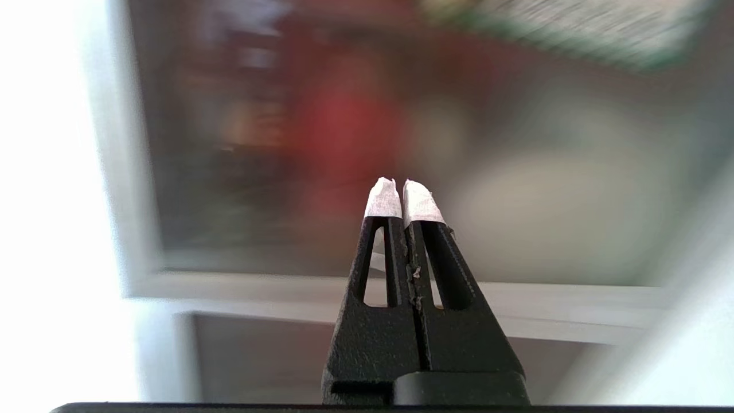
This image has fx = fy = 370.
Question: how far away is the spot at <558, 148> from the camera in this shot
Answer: Its depth is about 325 millimetres.

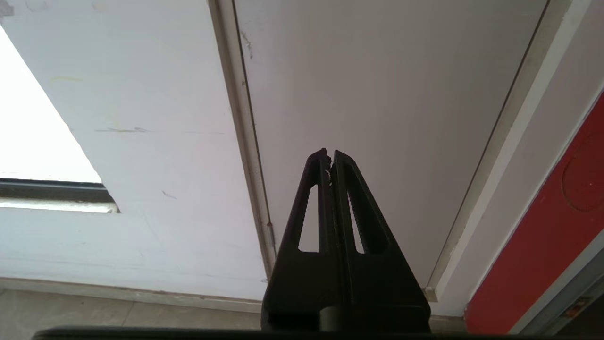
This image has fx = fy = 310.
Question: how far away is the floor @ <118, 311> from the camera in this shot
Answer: Its depth is about 1162 millimetres.

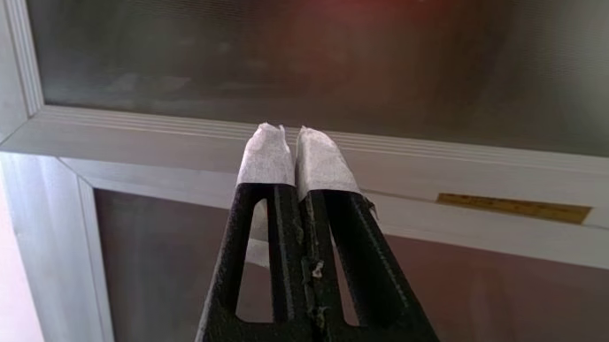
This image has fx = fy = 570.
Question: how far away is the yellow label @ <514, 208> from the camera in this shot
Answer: Its depth is about 405 millimetres.

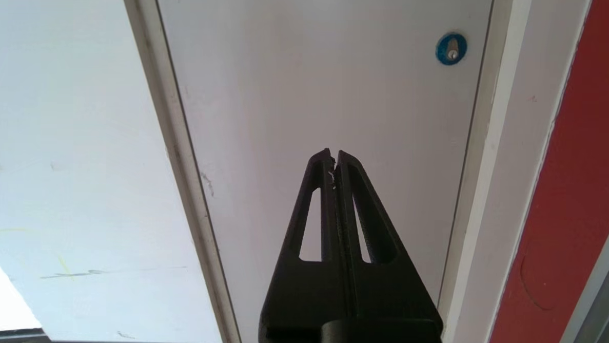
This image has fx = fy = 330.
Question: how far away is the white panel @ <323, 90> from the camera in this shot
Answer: Its depth is about 536 millimetres.

